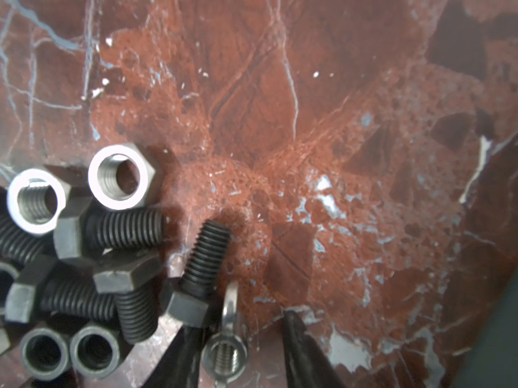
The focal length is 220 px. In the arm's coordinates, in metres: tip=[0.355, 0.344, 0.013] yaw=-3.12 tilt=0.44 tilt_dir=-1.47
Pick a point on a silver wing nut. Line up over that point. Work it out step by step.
Silver wing nut: pixel (225, 357)
Where the gripper would land: (237, 321)
Error right in the image: about -0.004 m
Error up in the image: about -0.007 m
Image right, in the arm's axes = (cos(yaw), sin(yaw)) = (cos(-3.12), sin(-3.12)) = (-1.000, -0.022)
Image up, in the arm's axes = (-sin(yaw), cos(yaw)) = (0.022, -1.000)
Move = error right * image right + error up * image up = -0.004 * (-1.000, -0.022) + (-0.007) * (0.022, -1.000) = (0.004, 0.007) m
Goal = tip + move = (0.355, 0.344) + (0.004, 0.007) = (0.359, 0.351) m
Length of the move = sqrt(0.004^2 + 0.007^2) = 0.008 m
Lined up to begin with (within 0.02 m)? 0.008 < 0.02, so yes
